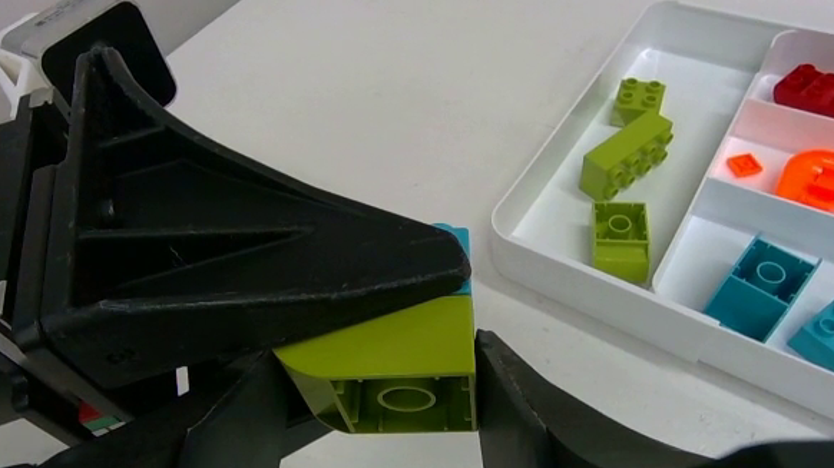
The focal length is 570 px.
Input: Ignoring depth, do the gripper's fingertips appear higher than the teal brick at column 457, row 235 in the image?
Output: No.
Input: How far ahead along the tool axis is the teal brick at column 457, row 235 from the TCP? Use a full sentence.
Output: Counting only the direction the gripper points, the teal brick at column 457, row 235 is ahead of the jaw tips by 1.1 cm.
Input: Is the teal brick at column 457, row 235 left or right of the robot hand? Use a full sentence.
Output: To center on the teal brick at column 457, row 235, the arm must translate right.
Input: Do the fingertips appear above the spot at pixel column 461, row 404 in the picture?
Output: Yes.
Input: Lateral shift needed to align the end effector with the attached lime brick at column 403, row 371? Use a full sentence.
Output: The side-to-side move that centers the gripper on the attached lime brick at column 403, row 371 is 0.5 cm right.
